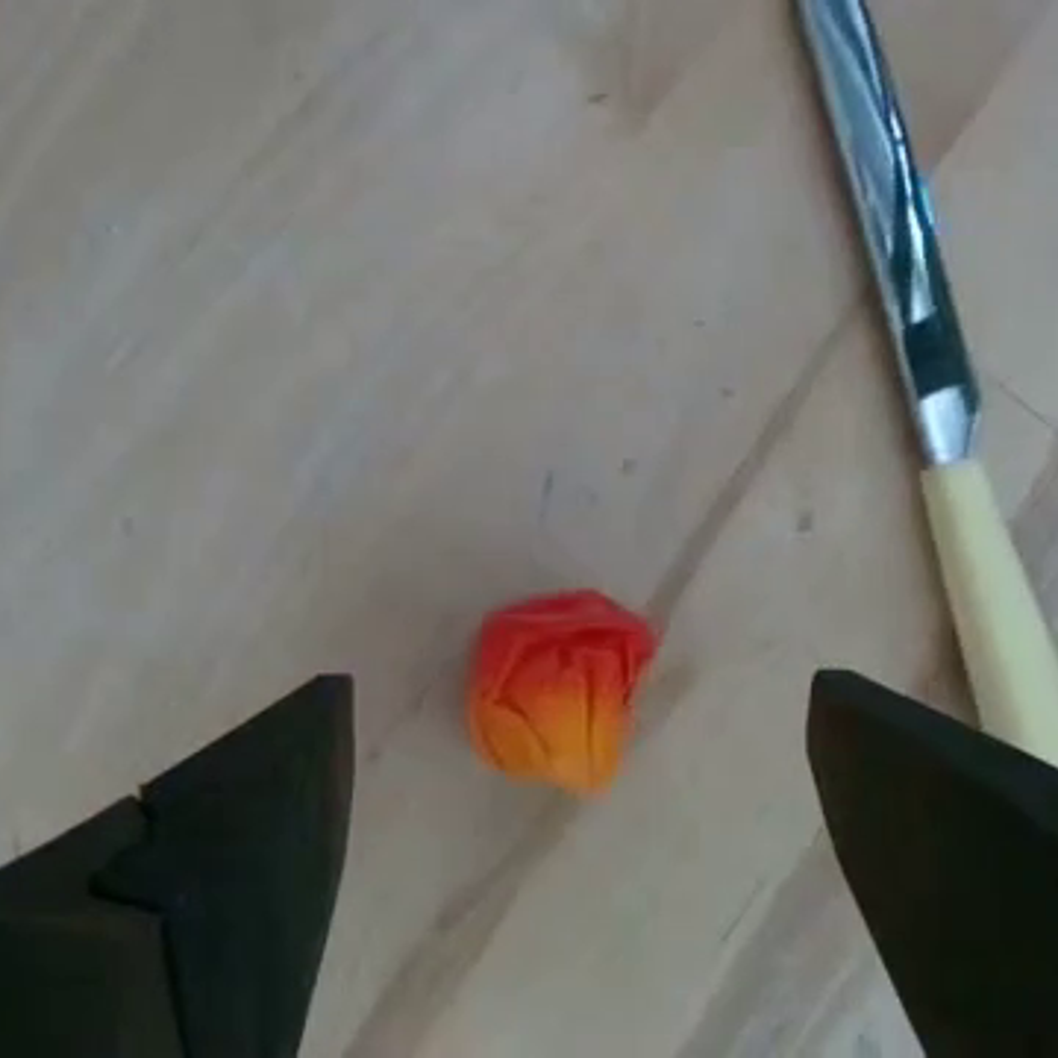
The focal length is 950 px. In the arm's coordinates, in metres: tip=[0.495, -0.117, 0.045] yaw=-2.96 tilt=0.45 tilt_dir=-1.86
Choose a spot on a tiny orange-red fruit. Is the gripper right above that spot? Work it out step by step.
Tiny orange-red fruit: pixel (562, 645)
Going straight down, the gripper lands at: (526, 682)
Error right in the picture ≈ 0.005 m
Error up in the picture ≈ 0.005 m
Picture right, in the arm's axes = (cos(yaw), sin(yaw)) = (cos(-2.96), sin(-2.96)) = (-0.984, -0.181)
Picture up, in the arm's axes = (-sin(yaw), cos(yaw)) = (0.181, -0.984)
Move = error right · picture right + error up · picture up = 0.005 · (-0.984, -0.181) + 0.005 · (0.181, -0.984) = (-0.004, -0.006) m
Goal = tip + move = (0.495, -0.117) + (-0.004, -0.006) = (0.491, -0.123) m
Length of the move = √((-0.004)² + (-0.006)²) = 0.007 m
Lined up (within 0.02 m)? 0.007 < 0.02, so yes
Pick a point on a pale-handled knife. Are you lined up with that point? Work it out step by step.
Pale-handled knife: pixel (1015, 662)
Going straight down, the gripper lands at: (526, 682)
Error right in the picture ≈ 0.086 m
Error up in the picture ≈ -0.001 m
Picture right, in the arm's axes = (cos(yaw), sin(yaw)) = (cos(-2.96), sin(-2.96)) = (-0.984, -0.181)
Picture up, in the arm's axes = (-sin(yaw), cos(yaw)) = (0.181, -0.984)
Move = error right · picture right + error up · picture up = 0.086 · (-0.984, -0.181) + (-0.001) · (0.181, -0.984) = (-0.085, -0.015) m
Goal = tip + move = (0.495, -0.117) + (-0.085, -0.015) = (0.410, -0.132) m
Length of the move = √((-0.085)² + (-0.015)²) = 0.086 m
Lined up (within 0.02 m)? 0.086 ≥ 0.02, so no
